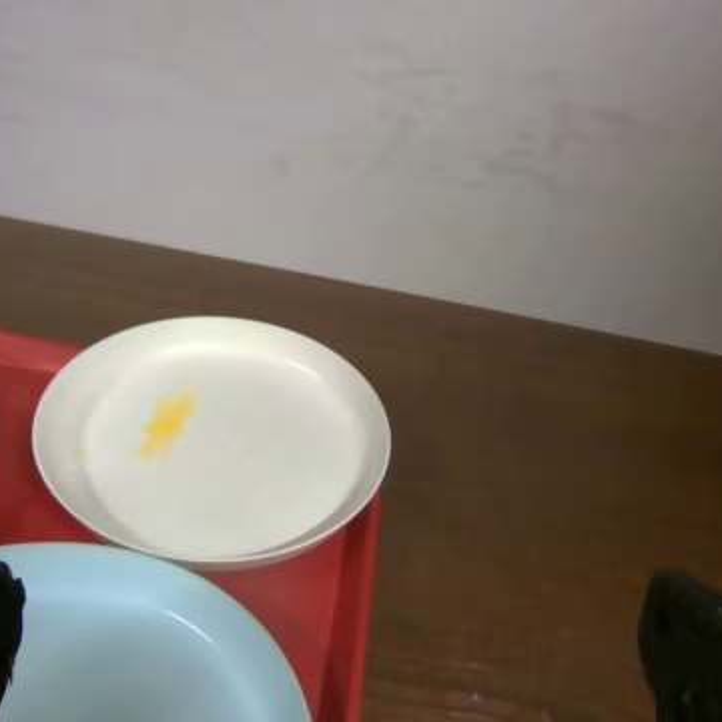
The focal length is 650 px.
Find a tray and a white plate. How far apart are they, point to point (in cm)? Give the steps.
Tray: pixel (307, 592), depth ≈ 29.6 cm
White plate: pixel (215, 430), depth ≈ 37.1 cm
Gap in the image plane ≈ 8.6 cm
Depth gap = 37.1 − 29.6 = 7.5 cm
Straight-line distance = √(gap in the image plane² + depth gap²) = √(8.6² + 7.5²) = 11.4 cm
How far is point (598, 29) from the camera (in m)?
0.505
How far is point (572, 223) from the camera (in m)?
0.580
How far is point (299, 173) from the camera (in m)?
0.581
